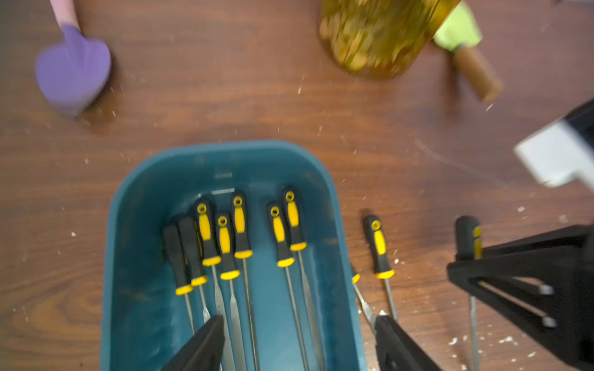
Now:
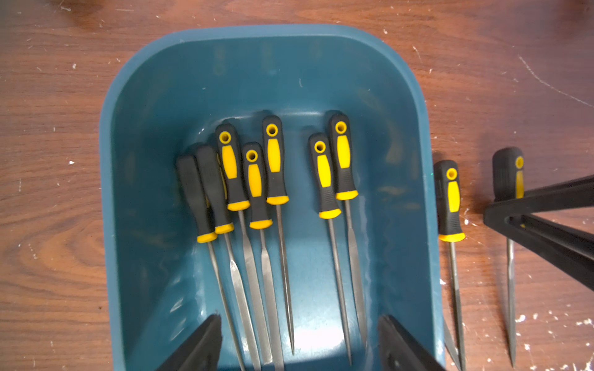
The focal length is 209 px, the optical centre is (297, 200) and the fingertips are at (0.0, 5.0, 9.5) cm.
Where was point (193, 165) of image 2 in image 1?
[175, 232]
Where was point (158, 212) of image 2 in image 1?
[145, 271]
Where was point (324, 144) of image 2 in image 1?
[278, 209]
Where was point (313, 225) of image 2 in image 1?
[273, 272]
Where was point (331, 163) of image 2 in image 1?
[284, 223]
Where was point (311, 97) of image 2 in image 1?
[266, 176]
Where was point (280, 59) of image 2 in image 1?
[242, 158]
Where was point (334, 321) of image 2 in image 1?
[296, 357]
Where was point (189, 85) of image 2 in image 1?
[175, 176]
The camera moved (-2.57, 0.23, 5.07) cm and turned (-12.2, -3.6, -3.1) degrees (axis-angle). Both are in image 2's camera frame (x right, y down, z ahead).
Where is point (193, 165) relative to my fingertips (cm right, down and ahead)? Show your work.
Match in image 1: (175, 232)
Lens distortion: small, but non-square pixels can throw off triangulation
Estimated depth: about 14.8 cm
Right of the camera: about -7.4 cm
Down from the camera: about -2.3 cm
From the fingertips = (right, down, depth) - fingertips = (-7.4, -2.3, 14.8) - (0.0, 5.0, 9.5) = (-7.4, -7.3, 5.3) cm
Between the fingers? no
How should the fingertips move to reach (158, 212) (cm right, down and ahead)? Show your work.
Match in image 1: (145, 271)
Lens distortion: small, but non-square pixels can throw off triangulation
Estimated depth: about 13.0 cm
Right of the camera = (x - centre x) * depth / focal length = (158 - 297) * 13.0 / 209 = -8.6 cm
Down from the camera = (y - centre y) * depth / focal length = (212 - 200) * 13.0 / 209 = 0.7 cm
From the fingertips = (right, down, depth) - fingertips = (-8.6, 0.7, 13.0) - (0.0, 5.0, 9.5) = (-8.6, -4.3, 3.5) cm
Between the fingers? no
